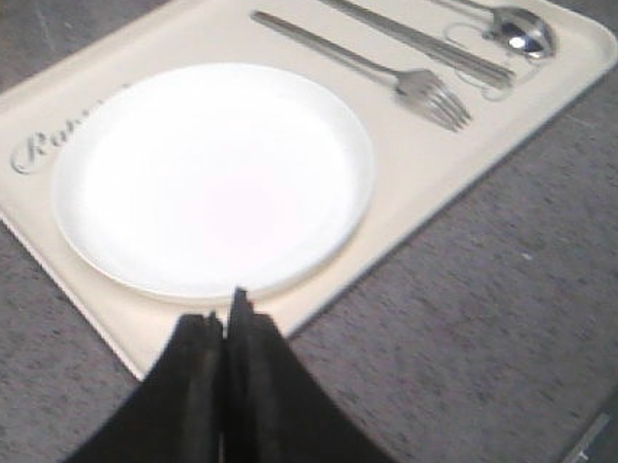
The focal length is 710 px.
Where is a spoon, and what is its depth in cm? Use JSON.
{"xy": [518, 28], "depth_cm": 48.4}
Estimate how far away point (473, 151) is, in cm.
41.6
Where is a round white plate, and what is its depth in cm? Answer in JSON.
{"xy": [216, 180], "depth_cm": 41.8}
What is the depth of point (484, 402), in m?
0.31
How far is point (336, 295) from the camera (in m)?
0.35
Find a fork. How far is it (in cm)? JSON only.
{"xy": [421, 90], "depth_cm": 45.5}
